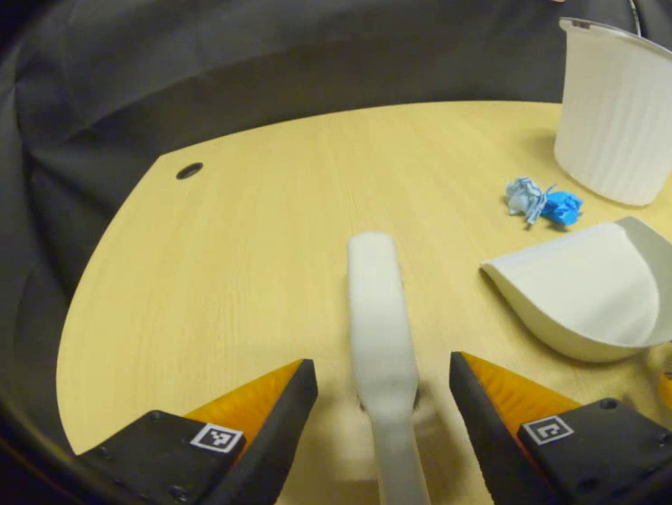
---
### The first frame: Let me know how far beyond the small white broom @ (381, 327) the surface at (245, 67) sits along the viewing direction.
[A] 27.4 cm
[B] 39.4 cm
A

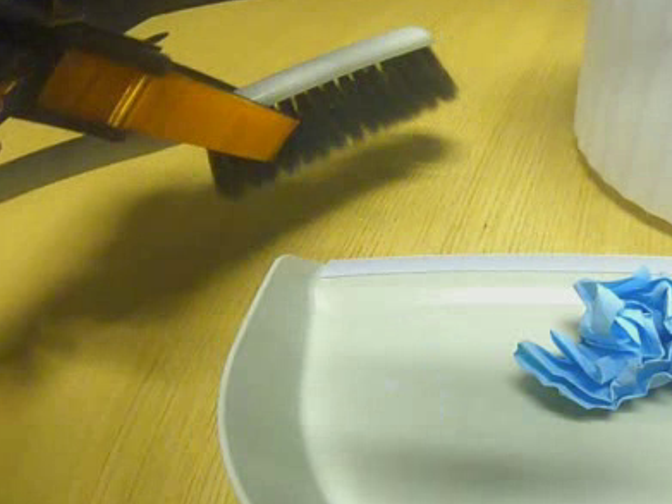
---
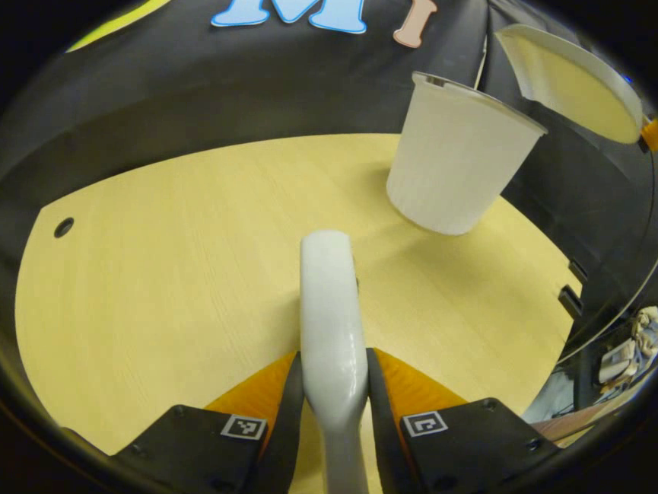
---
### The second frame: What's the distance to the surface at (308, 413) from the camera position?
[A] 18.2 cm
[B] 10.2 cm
A

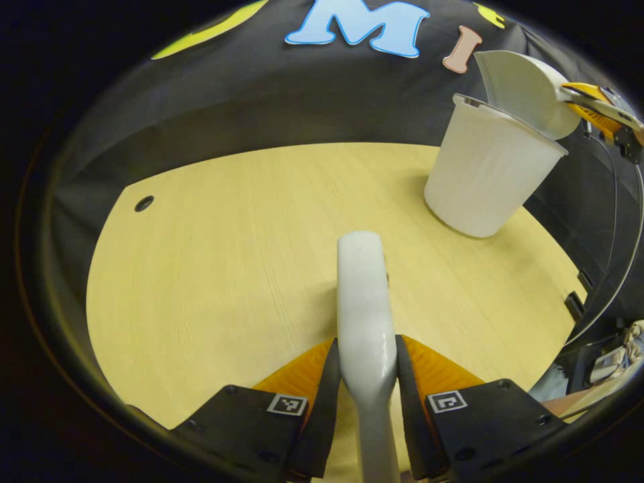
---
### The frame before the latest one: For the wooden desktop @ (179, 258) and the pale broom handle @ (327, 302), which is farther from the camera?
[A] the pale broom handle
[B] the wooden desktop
B

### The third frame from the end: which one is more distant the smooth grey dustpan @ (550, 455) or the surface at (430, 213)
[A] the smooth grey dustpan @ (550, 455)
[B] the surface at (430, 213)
B

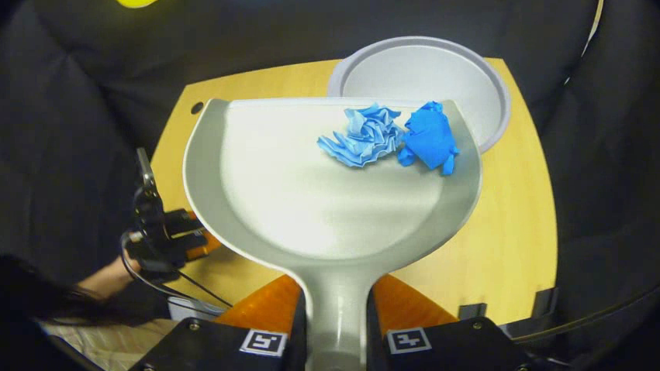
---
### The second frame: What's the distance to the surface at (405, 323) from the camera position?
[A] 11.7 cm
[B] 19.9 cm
B

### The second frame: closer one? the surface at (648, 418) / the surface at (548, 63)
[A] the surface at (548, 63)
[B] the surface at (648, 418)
B

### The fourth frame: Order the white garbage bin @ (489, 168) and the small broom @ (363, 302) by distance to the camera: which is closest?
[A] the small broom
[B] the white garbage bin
A

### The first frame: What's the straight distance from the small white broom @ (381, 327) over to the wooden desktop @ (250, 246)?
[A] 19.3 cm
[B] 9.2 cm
A

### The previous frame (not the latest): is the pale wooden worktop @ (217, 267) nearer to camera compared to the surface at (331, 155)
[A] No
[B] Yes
B

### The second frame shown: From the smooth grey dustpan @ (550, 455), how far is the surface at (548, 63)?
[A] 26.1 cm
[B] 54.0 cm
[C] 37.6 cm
C

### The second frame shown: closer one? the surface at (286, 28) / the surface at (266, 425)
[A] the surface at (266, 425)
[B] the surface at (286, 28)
A

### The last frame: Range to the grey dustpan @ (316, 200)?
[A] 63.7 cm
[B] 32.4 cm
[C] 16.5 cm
C

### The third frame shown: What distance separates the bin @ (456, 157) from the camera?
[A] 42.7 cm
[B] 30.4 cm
B

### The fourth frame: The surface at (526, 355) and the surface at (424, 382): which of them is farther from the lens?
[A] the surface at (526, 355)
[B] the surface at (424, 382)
A

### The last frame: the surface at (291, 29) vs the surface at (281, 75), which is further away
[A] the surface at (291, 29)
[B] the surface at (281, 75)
B

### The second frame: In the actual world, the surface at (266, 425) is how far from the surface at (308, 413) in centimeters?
2.0 cm

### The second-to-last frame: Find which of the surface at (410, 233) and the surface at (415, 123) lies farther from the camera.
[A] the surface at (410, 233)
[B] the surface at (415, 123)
B

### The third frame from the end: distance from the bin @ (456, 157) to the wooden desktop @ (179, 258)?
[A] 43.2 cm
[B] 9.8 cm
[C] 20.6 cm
A

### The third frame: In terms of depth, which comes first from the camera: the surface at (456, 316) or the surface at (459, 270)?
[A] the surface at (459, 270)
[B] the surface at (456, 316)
B

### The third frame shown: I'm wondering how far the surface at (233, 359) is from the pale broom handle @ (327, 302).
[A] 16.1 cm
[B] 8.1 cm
A

